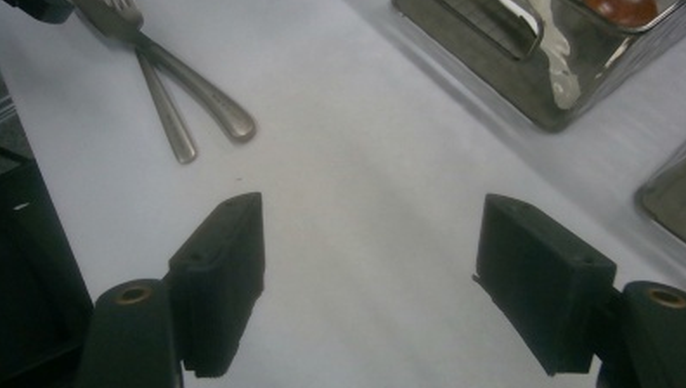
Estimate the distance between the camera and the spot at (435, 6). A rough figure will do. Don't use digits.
Twenty-three centimetres.
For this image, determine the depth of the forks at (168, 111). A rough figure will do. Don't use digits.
Twenty-five centimetres.
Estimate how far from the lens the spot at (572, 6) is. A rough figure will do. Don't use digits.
Sixteen centimetres.
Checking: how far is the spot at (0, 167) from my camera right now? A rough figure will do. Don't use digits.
Ninety-nine centimetres.
